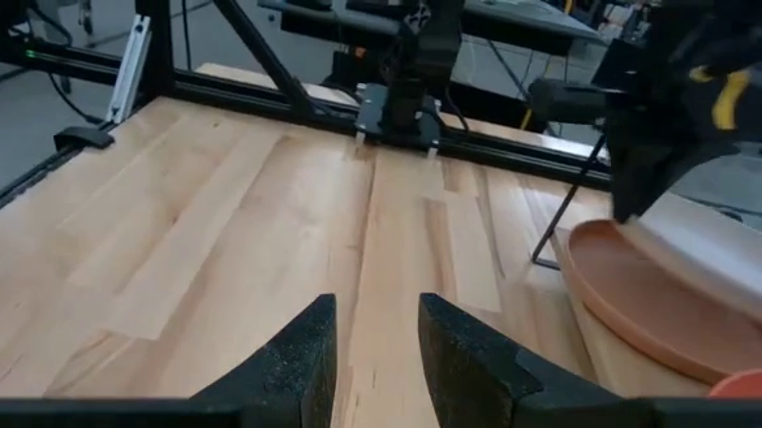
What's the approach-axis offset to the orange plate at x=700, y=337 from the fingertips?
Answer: 18.4 centimeters
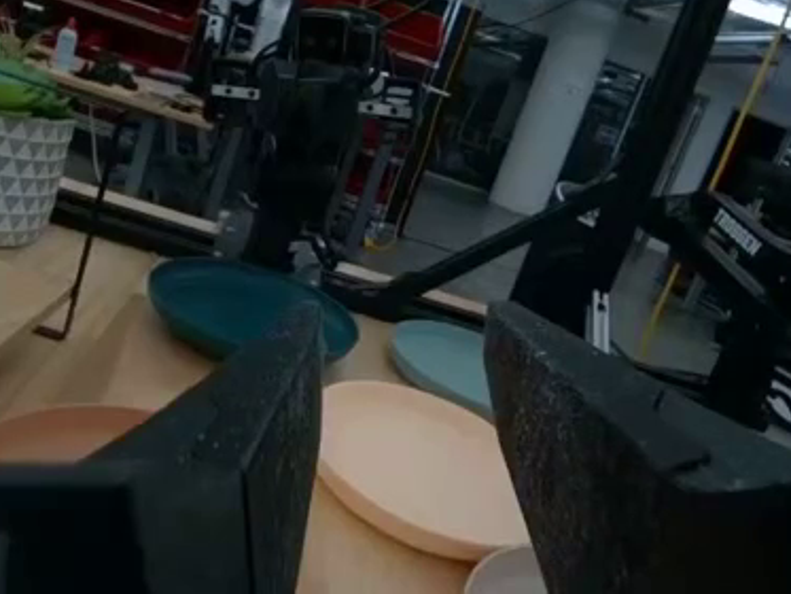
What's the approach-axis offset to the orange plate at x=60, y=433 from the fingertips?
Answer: 23.9 centimeters
